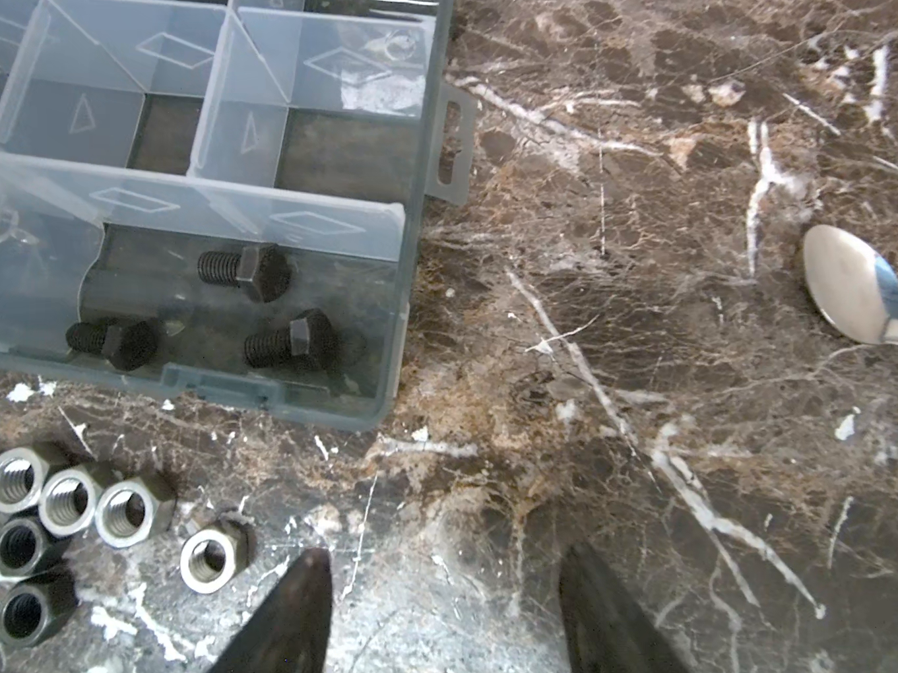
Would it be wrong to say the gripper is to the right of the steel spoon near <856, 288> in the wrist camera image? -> yes
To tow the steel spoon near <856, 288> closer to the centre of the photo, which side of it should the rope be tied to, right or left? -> left
